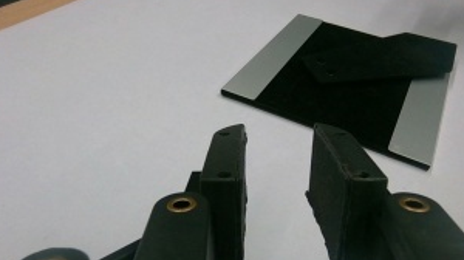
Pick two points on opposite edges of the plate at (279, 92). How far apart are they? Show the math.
Physical size: about 16.1 cm
Edges: (268, 43), (442, 107)
Apparent size = sqrt((442 - 268)^2 + (107 - 43)^2) = 185 px
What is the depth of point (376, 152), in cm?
23.2
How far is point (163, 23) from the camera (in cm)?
33.6
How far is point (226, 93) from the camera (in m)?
0.263
